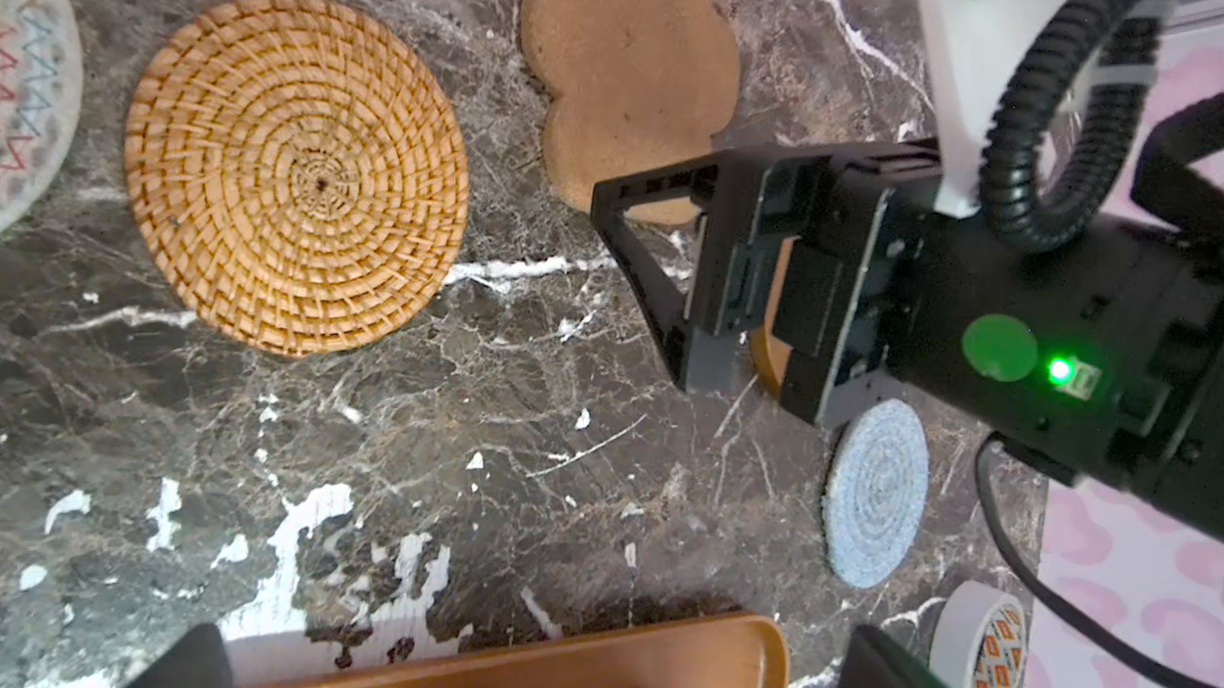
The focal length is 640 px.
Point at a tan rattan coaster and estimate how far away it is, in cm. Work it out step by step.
Location: (291, 139)
Edges: (150, 246), (445, 98)
Apparent size = √((445 - 150)² + (246 - 98)²) = 330 px
Physical size ≈ 10.4 cm
Distance from the camera = focal length × physical size / apparent size = 640 × 10.4 / 330 = 20.2 cm
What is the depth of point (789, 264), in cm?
16.7
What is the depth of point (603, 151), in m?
0.264
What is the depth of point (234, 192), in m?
0.193
